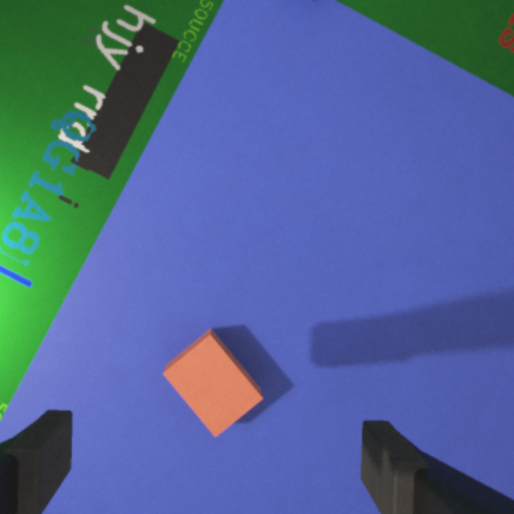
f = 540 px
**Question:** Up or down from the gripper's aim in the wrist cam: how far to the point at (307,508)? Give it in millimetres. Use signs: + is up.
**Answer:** -63

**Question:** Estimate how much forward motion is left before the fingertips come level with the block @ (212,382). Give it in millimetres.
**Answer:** 74

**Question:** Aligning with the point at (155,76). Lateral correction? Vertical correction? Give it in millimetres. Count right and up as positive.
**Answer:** [-28, 128]

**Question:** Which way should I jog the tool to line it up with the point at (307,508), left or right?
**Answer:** right

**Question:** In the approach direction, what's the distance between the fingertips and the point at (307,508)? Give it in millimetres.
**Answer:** 91

